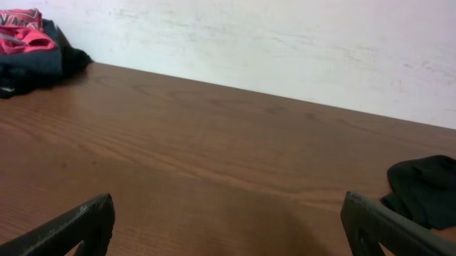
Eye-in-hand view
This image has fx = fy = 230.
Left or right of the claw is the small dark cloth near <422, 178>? right
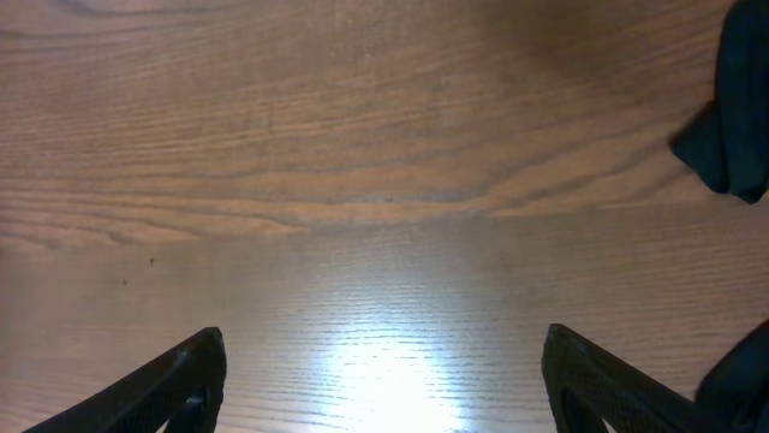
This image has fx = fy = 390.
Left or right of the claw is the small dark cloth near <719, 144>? right
